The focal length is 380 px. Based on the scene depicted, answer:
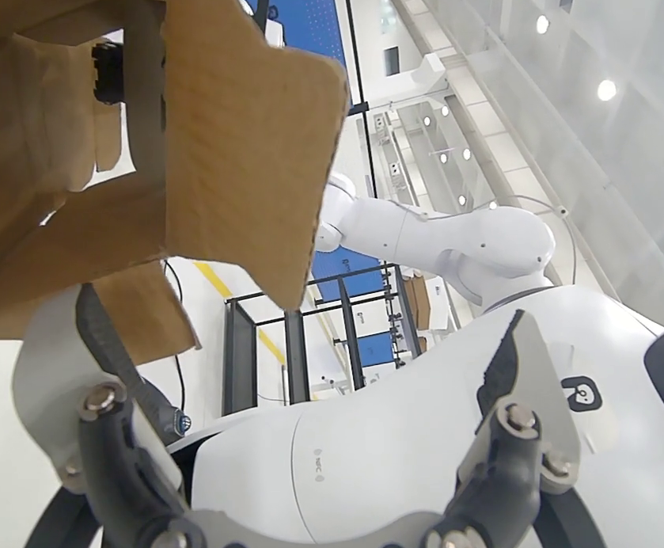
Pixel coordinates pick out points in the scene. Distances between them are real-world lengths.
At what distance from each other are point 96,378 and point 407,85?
6.519 metres

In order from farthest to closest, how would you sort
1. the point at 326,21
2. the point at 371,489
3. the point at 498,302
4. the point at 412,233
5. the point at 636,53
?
the point at 636,53 > the point at 326,21 > the point at 412,233 > the point at 498,302 > the point at 371,489

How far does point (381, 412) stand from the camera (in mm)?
460

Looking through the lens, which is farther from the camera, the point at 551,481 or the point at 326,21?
the point at 326,21

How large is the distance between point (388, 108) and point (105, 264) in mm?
6547

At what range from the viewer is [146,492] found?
0.060 metres

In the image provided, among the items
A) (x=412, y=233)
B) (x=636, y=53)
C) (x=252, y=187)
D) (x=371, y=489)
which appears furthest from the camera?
(x=636, y=53)

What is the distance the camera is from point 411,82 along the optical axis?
5.815 m

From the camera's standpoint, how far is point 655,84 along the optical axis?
11.070 ft

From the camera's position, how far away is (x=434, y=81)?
222.52 inches

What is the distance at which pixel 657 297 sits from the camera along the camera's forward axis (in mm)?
3877

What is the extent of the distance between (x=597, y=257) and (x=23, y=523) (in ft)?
17.767

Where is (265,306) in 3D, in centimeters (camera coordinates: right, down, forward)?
(-48.3, 23.9, 274.2)

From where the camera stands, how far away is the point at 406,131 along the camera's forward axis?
19.849 feet

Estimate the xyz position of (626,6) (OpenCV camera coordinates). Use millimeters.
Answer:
(2654, -2411, 3389)

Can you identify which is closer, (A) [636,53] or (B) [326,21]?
(B) [326,21]

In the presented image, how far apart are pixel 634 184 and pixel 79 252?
501.2 cm

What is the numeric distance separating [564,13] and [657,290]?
120.35 inches

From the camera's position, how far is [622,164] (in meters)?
3.933

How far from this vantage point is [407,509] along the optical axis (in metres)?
0.390

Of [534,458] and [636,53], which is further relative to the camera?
[636,53]

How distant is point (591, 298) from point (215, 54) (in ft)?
1.539

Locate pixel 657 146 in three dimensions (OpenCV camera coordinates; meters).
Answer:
(3.042, -1.192, 3.540)
